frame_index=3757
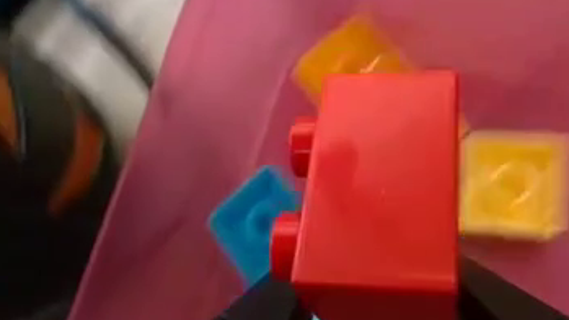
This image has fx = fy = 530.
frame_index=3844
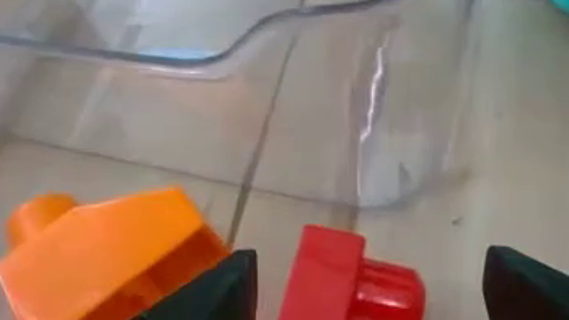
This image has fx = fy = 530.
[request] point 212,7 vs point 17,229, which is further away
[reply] point 212,7
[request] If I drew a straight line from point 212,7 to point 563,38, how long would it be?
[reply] 159 mm
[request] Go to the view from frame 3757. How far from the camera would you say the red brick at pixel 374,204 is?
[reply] 67 mm
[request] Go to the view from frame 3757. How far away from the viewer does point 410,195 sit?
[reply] 66 mm
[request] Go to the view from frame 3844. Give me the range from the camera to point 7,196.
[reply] 230 mm
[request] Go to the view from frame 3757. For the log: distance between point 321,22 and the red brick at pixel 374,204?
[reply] 163 mm
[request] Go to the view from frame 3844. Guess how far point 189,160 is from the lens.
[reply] 217 mm
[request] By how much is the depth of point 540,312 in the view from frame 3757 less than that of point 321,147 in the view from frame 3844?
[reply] 135 mm
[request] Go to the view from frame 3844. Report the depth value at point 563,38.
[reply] 205 mm
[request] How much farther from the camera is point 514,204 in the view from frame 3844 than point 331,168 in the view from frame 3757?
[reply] 105 mm
